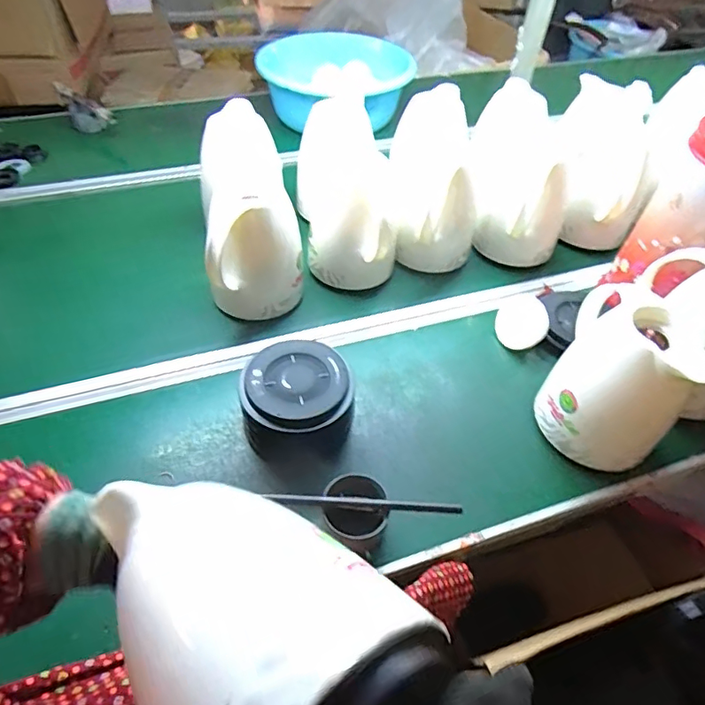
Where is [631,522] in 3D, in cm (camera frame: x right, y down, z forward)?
(57.0, 34.6, 107.6)

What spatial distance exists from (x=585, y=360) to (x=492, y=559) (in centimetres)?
55.7

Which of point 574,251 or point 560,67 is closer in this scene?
point 574,251

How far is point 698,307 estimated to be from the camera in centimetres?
67.5

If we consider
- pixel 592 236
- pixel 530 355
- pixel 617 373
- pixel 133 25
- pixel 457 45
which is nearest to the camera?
pixel 617 373

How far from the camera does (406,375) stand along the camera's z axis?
30.74 inches

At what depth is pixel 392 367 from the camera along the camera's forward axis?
789 millimetres

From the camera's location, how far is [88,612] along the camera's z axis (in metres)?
0.521

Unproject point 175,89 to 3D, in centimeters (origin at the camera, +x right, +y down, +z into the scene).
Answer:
(-45.7, -67.9, 129.8)

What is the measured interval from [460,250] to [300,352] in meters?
0.402

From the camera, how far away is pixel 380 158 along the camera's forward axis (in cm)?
102.2

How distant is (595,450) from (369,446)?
28.9cm

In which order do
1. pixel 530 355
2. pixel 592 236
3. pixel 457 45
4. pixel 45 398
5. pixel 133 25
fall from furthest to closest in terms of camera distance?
pixel 457 45 → pixel 133 25 → pixel 592 236 → pixel 530 355 → pixel 45 398

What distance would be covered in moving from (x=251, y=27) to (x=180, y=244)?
5.120 feet

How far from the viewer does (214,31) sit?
191.7 cm

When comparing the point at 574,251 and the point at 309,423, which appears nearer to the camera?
the point at 309,423

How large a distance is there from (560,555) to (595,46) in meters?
2.268

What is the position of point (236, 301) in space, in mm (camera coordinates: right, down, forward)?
(-179, -78, 780)

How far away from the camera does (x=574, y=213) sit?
3.135ft

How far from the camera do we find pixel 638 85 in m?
1.410

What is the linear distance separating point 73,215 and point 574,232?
92.5 cm

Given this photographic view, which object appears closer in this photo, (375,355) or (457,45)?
(375,355)

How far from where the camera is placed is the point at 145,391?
2.373 ft
